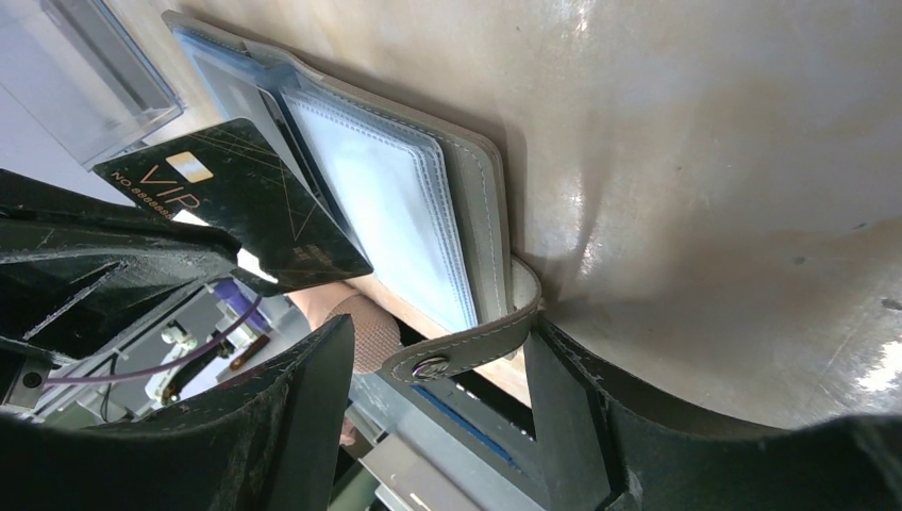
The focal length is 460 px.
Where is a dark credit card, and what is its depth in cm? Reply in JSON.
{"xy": [211, 178], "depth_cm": 15.8}
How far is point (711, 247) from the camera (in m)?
0.082
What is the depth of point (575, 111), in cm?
8.2
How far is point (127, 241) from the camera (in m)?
0.155
